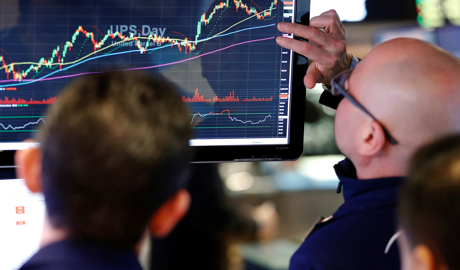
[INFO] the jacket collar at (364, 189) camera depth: 39.2 inches
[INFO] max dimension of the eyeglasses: 5.8 inches
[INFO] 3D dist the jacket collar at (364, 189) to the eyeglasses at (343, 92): 6.2 inches
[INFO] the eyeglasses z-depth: 39.8 inches
